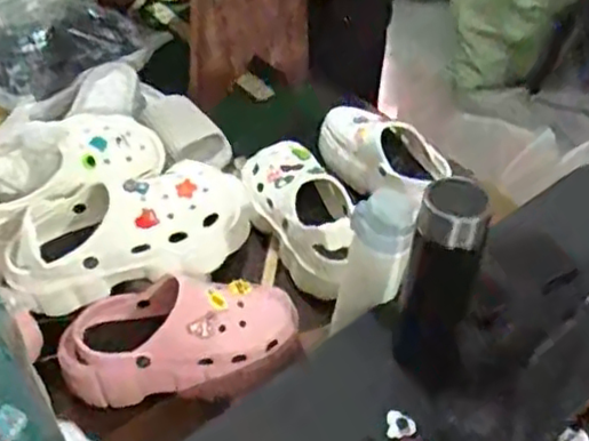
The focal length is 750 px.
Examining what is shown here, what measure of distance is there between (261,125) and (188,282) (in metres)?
0.637

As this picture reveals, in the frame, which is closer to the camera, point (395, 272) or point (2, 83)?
point (395, 272)

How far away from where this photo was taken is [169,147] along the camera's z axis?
1.137 m

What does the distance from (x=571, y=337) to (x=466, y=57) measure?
1800 millimetres

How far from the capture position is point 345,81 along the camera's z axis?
1.583 m

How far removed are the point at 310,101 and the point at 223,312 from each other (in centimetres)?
70.9

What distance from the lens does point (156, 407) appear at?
82.0cm

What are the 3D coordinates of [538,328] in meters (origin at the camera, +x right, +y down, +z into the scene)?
(0.236, 0.105, 0.716)

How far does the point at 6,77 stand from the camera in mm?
1143

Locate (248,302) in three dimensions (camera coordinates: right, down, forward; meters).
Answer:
(-0.051, 0.091, 0.837)

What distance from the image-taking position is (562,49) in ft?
8.038

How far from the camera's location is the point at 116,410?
819 mm

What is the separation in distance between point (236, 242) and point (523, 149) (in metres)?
0.854

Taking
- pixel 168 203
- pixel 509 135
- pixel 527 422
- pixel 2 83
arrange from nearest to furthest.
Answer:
pixel 527 422 < pixel 168 203 < pixel 2 83 < pixel 509 135

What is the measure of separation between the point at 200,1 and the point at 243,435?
71.2cm

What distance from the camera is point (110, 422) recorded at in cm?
82.3

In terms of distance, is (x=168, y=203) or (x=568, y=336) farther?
(x=168, y=203)

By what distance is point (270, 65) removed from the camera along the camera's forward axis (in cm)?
128.0

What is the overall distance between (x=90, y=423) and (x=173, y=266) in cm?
19.1

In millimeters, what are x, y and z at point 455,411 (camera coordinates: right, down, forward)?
(150, 179, 692)

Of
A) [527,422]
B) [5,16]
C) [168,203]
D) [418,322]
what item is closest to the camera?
[527,422]

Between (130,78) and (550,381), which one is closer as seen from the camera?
(550,381)

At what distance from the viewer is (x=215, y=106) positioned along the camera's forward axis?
1.310 m
